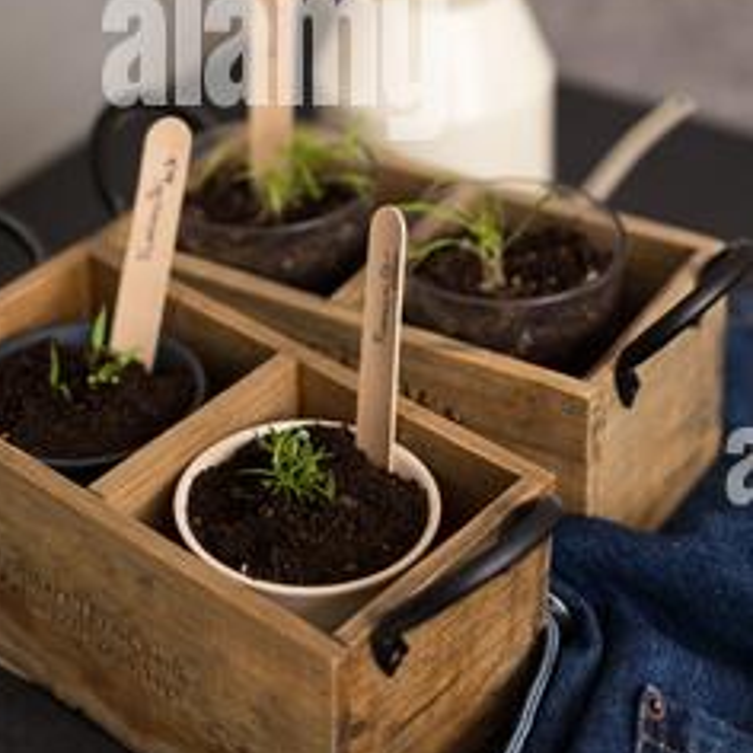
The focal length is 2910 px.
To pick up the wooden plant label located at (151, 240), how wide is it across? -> 16 mm.
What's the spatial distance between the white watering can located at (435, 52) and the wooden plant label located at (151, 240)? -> 206 mm.
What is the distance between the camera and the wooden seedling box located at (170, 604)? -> 939 mm.
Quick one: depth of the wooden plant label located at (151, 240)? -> 1042 mm.
